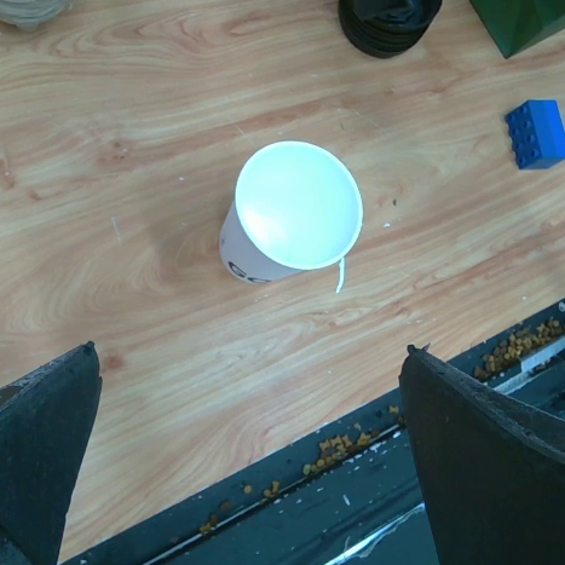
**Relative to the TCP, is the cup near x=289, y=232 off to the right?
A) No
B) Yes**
B

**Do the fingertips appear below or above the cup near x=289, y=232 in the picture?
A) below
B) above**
A

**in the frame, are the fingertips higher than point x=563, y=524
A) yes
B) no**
A

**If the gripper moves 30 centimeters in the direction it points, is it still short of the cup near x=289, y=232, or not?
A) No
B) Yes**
A

